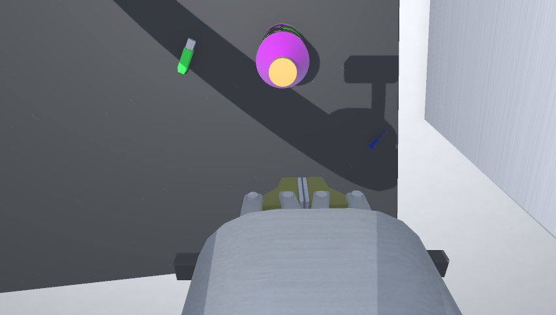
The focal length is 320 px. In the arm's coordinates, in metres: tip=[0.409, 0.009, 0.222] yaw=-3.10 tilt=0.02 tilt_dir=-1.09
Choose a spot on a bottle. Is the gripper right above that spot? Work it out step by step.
Bottle: pixel (282, 50)
Going straight down, the gripper lands at: (290, 82)
Gap right in the picture ≈ -0.009 m
Gap up in the picture ≈ 0.028 m
Picture right, in the arm's axes = (cos(yaw), sin(yaw)) = (cos(-3.10), sin(-3.10)) = (-0.999, -0.042)
Picture up, in the arm's axes = (-sin(yaw), cos(yaw)) = (0.042, -0.999)
Move = gap right × picture right + gap up × picture up = -0.009 × (-0.999, -0.042) + 0.028 × (0.042, -0.999) = (0.010, -0.028) m
Target = tip + move = (0.409, 0.009) + (0.010, -0.028) = (0.419, -0.019) m
Distance to move = √(0.010² + (-0.028)²) = 0.030 m
Lined up (within 0.02 m)? 0.030 ≥ 0.02, so no
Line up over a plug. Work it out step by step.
Plug: pixel (186, 56)
Going straight down, the gripper lands at: (290, 82)
Gap right in the picture ≈ -0.160 m
Gap up in the picture ≈ -0.002 m
Picture right, in the arm's axes = (cos(yaw), sin(yaw)) = (cos(-3.10), sin(-3.10)) = (-0.999, -0.042)
Picture up, in the arm's axes = (-sin(yaw), cos(yaw)) = (0.042, -0.999)
Move = gap right × picture right + gap up × picture up = -0.160 × (-0.999, -0.042) + (-0.002) × (0.042, -0.999) = (0.160, 0.009) m
Target = tip + move = (0.409, 0.009) + (0.160, 0.009) = (0.569, 0.018) m
Distance to move = √(0.160² + 0.009²) = 0.160 m
Lined up before the move (within 0.02 m)? 0.160 ≥ 0.02, so no
